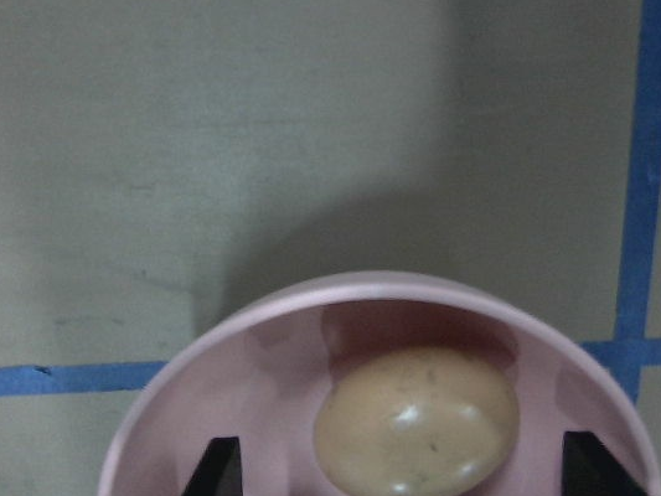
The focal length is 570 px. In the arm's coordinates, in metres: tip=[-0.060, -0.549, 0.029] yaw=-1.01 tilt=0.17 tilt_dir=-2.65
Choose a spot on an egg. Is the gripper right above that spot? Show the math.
Egg: pixel (416, 424)
Spot straight below the gripper: (397, 452)
Offset right in the picture ~ 0.005 m
Offset up in the picture ~ 0.008 m
Picture right, in the arm's axes = (cos(yaw), sin(yaw)) = (cos(-1.01), sin(-1.01)) = (0.532, -0.847)
Picture up, in the arm's axes = (-sin(yaw), cos(yaw)) = (0.847, 0.532)
Move = offset right * picture right + offset up * picture up = 0.005 * (0.532, -0.847) + 0.008 * (0.847, 0.532) = (0.009, 0.000) m
Goal = tip + move = (-0.060, -0.549) + (0.009, 0.000) = (-0.051, -0.549) m
Length of the move = sqrt(0.009**2 + 0.000**2) = 0.009 m
Lined up (within 0.02 m)? 0.009 < 0.02, so yes
